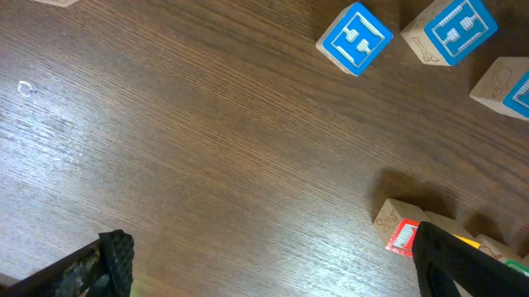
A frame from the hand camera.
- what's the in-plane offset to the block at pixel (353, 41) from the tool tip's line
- right: 52 millimeters, then up: 60 millimeters
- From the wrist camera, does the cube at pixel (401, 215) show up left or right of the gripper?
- right
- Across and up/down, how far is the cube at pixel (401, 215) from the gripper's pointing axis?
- right: 100 millimeters, then down: 57 millimeters
